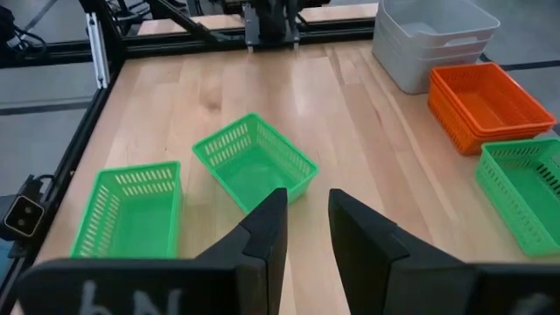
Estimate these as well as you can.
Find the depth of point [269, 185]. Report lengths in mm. 421 mm
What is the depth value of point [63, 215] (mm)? 400 mm
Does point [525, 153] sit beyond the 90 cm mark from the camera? no
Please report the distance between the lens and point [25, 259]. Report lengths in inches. 14.1 in
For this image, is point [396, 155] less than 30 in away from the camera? yes
